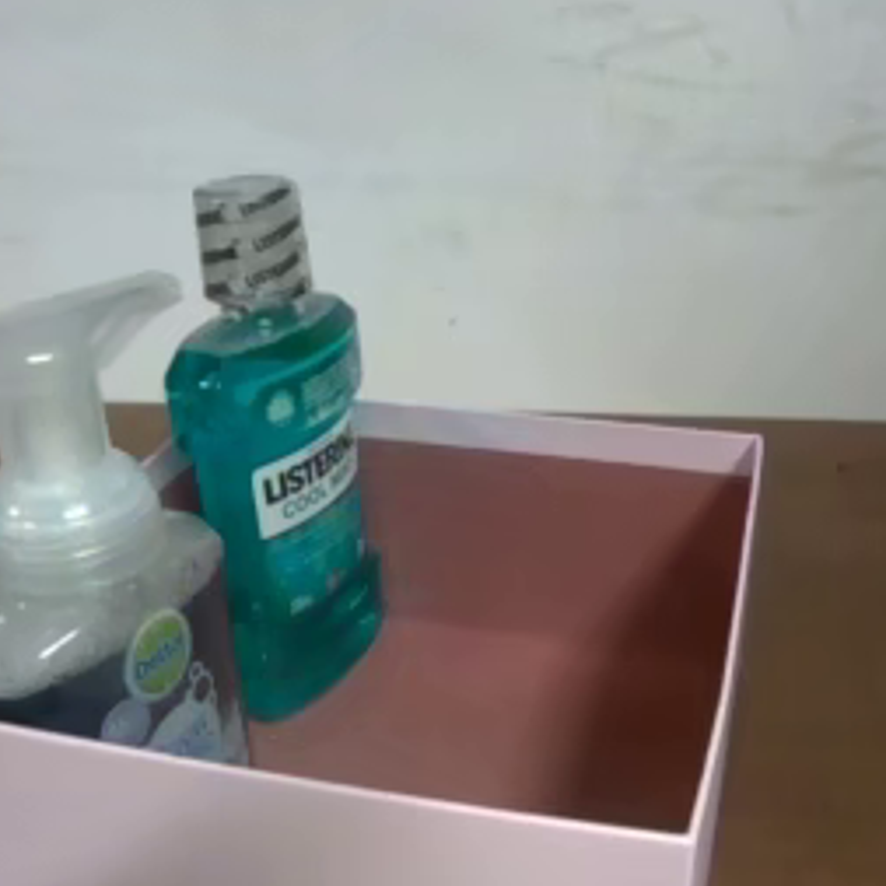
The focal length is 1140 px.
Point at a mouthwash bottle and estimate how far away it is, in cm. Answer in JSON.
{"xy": [260, 383], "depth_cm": 33.6}
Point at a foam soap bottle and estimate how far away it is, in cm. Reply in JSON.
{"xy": [82, 646], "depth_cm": 26.4}
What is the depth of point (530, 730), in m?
0.390
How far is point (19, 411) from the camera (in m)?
0.249
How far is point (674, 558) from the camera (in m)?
0.406
